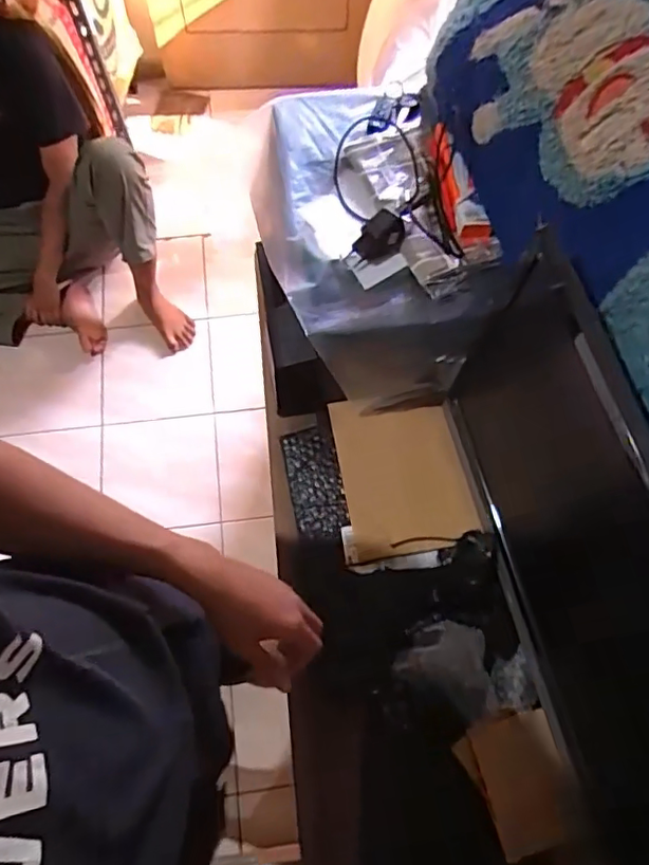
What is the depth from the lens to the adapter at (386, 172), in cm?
71.5
